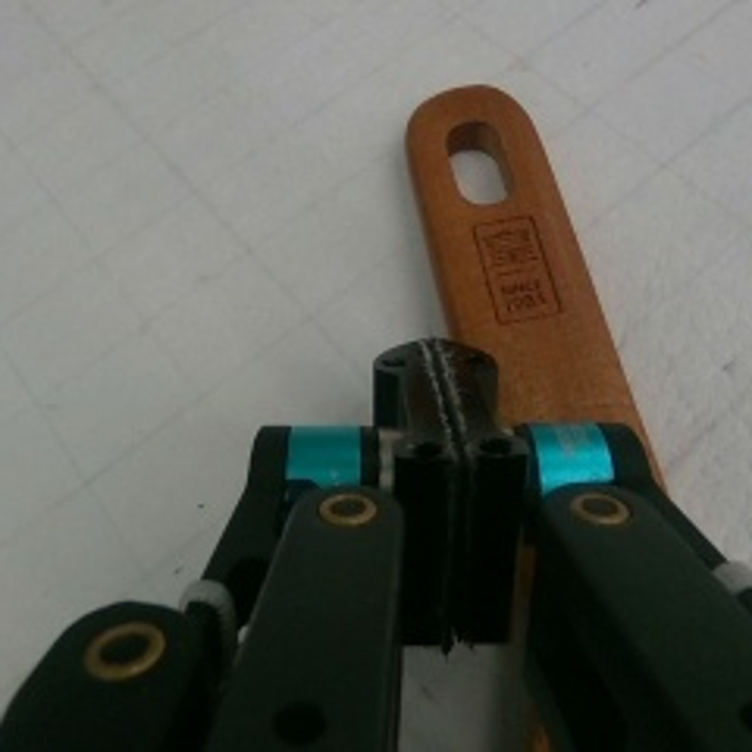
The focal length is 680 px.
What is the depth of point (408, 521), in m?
0.075
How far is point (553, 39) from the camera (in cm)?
14.3
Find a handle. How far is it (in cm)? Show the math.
Location: (512, 249)
Endpoints: (443, 302), (579, 254)
Size in the image = √((579 − 443)² + (302 − 254)²) = 144 px
Physical size ≈ 2.4 cm
Distance = focal length × physical size / size in the image = 680 × 2.4 / 144 = 11.3 cm
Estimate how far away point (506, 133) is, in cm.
12.7
